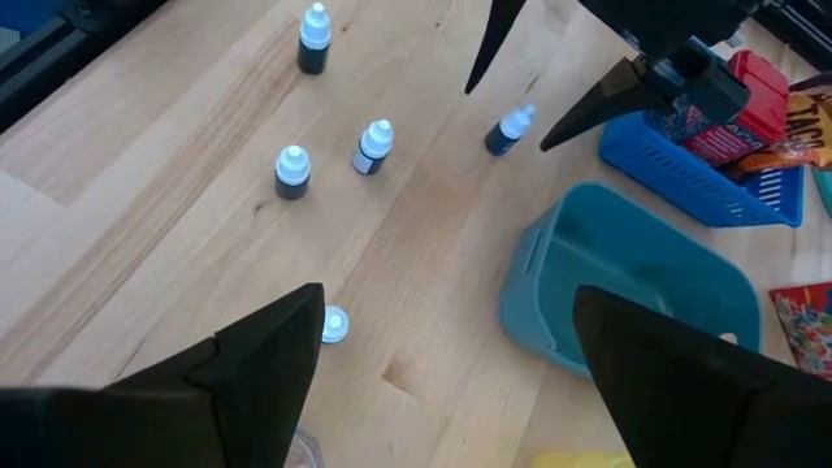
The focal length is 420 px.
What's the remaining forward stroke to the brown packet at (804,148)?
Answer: 0.215 meters
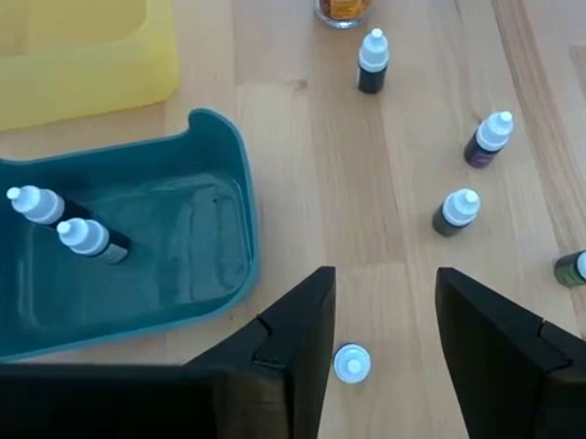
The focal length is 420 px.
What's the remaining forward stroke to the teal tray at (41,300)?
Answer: 0.103 meters
